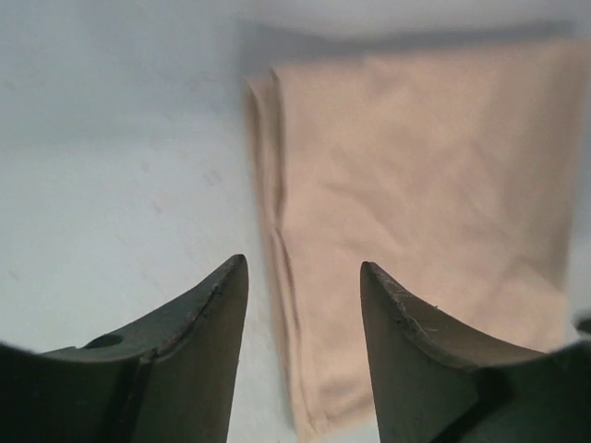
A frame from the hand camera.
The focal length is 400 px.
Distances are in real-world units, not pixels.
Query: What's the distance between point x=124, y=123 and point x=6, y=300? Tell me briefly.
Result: ~10.2 centimeters
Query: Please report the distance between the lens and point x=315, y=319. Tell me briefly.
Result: 25.5 centimeters, roughly.
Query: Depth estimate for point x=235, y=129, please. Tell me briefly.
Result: About 20.8 centimeters.
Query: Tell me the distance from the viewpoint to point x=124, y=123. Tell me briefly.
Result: Maybe 18.9 centimeters.
